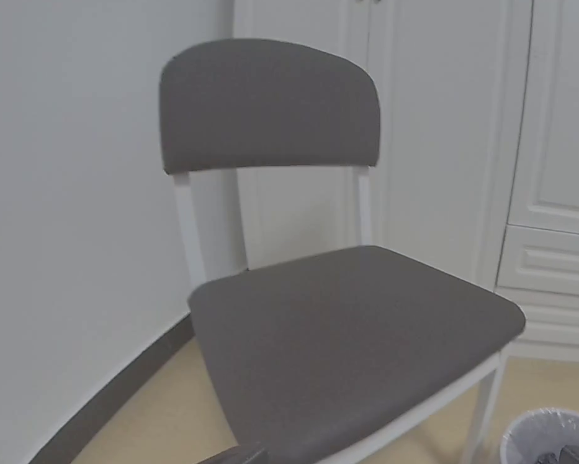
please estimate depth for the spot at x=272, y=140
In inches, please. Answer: 20.9 in.
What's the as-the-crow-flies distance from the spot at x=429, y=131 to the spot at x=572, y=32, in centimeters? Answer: 45.3 cm.
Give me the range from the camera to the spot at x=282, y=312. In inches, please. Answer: 16.0 in.
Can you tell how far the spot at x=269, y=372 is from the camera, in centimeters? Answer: 29.7 cm.
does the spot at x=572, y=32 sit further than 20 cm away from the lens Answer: Yes.
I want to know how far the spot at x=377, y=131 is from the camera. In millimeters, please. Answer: 608 mm.
